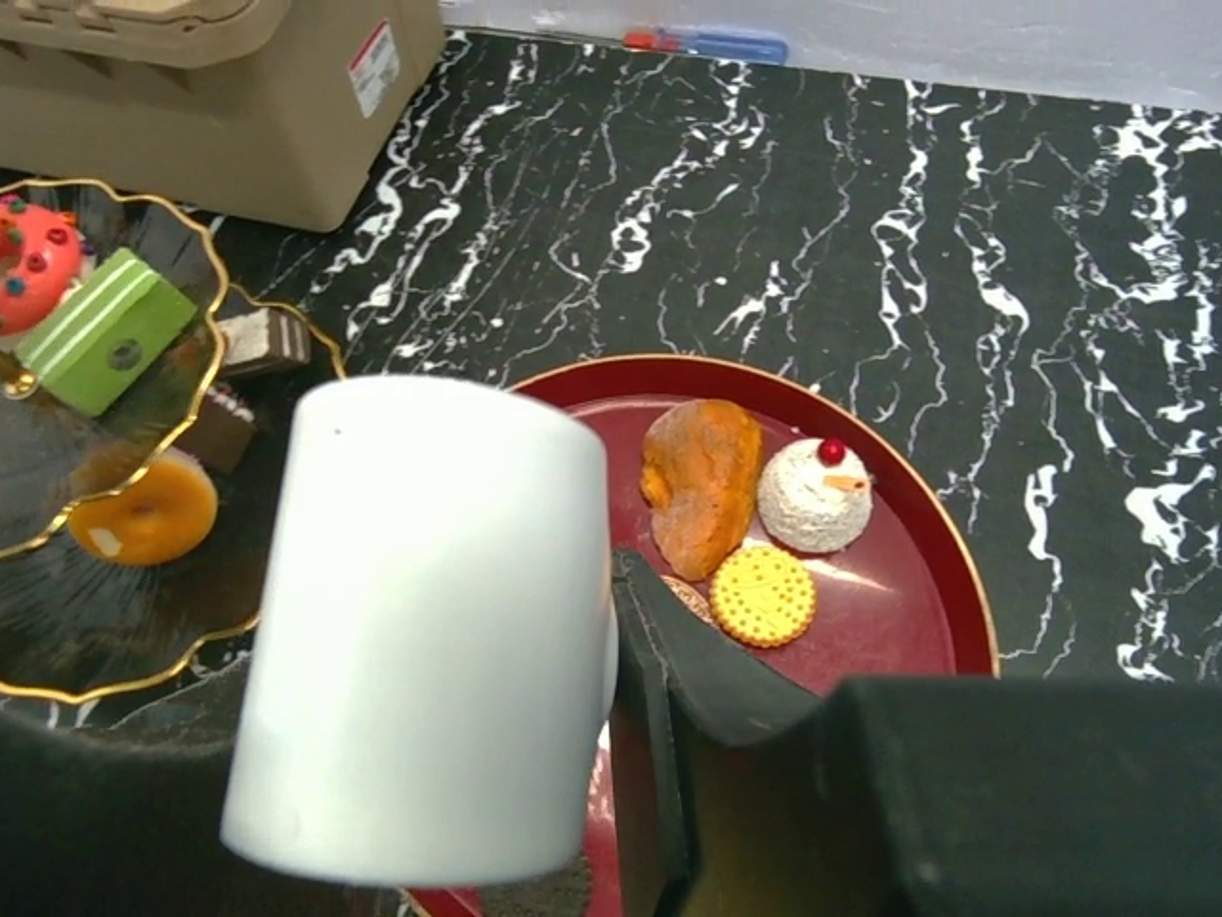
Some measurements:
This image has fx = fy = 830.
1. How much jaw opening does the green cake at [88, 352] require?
Approximately 42 mm
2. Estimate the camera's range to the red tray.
Approximately 391 mm
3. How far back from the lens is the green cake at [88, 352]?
Approximately 324 mm
